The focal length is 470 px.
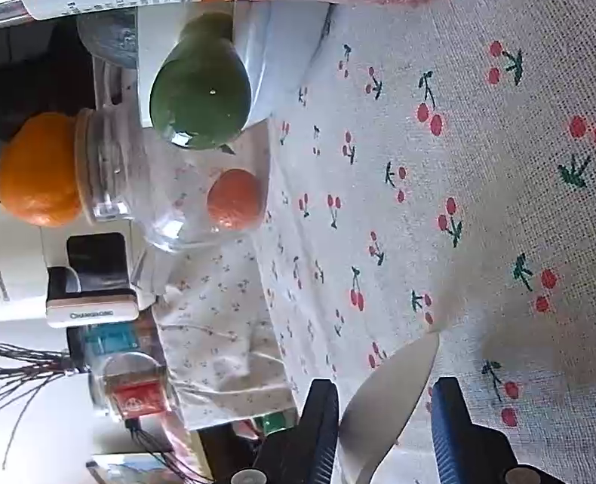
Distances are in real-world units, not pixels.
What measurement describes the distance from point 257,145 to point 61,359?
2.809ft

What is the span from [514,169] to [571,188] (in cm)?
1.3

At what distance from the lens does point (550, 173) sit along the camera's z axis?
0.199 ft

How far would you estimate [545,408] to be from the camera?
0.066 metres

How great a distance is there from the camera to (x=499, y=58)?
0.220 ft

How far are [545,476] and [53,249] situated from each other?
561mm

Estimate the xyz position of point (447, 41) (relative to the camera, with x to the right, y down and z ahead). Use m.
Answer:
(0.027, -0.039, 0.080)

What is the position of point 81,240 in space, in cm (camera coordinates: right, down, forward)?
(-26.2, -0.5, 51.6)

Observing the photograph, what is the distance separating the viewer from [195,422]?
76.6 centimetres

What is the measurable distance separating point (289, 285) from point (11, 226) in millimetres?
442

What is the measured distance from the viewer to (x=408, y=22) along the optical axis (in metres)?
0.092

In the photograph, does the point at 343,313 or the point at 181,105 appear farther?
the point at 343,313

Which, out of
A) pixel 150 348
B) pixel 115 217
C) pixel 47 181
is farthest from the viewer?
pixel 150 348

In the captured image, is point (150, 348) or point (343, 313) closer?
point (343, 313)

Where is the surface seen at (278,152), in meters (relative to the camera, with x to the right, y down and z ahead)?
(-0.009, -0.040, 0.208)

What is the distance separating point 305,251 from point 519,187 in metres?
0.123

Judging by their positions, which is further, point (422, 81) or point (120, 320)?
point (120, 320)

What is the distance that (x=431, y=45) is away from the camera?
0.085m

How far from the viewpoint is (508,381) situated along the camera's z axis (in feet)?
0.247

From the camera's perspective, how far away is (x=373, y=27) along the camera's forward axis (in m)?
0.107

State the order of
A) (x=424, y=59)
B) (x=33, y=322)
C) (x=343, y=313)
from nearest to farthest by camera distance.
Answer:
(x=424, y=59) < (x=343, y=313) < (x=33, y=322)

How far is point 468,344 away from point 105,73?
290 millimetres

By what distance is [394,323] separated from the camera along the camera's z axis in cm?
11.8
